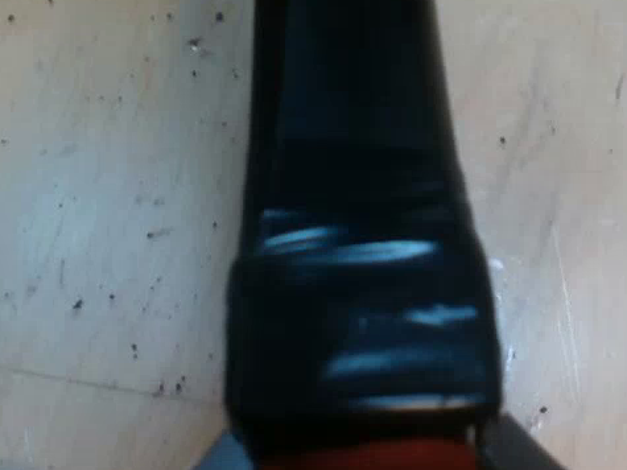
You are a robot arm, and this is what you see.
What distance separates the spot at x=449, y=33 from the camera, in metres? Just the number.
0.225
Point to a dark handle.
x=347, y=182
